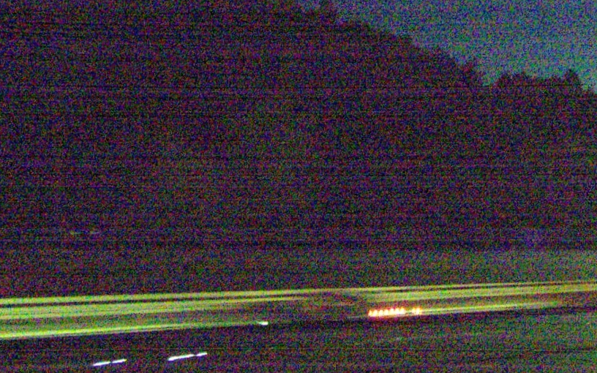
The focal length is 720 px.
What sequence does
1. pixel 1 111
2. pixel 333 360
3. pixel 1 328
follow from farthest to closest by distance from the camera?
pixel 1 111 → pixel 333 360 → pixel 1 328

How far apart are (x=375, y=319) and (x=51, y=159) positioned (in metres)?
81.3

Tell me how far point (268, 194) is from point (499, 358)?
5617 cm

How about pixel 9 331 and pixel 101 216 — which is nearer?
pixel 9 331

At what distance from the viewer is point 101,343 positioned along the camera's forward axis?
2.39 metres

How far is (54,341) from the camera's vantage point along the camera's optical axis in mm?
2378

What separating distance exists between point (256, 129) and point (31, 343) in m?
56.1

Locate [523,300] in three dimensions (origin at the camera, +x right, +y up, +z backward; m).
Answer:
(1.17, -0.57, -3.73)

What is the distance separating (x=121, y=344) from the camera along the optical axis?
2380 mm

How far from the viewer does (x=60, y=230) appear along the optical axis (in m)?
64.9

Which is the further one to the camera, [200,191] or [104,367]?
[200,191]

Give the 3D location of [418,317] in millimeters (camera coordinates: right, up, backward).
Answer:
(527, -559, -3171)

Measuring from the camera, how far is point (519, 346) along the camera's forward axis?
336 centimetres

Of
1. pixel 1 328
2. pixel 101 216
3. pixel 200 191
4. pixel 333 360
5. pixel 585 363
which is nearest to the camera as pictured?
pixel 1 328

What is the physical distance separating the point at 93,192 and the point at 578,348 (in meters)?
72.5

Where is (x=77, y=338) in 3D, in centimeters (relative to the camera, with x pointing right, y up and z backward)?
(-74, -49, -239)

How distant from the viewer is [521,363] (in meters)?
3.39

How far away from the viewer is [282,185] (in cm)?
5740

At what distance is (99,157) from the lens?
7914cm

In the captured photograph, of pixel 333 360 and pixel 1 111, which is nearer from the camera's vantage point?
pixel 333 360

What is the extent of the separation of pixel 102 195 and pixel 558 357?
238 feet

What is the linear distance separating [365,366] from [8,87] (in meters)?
83.4

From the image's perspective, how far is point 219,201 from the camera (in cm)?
5086
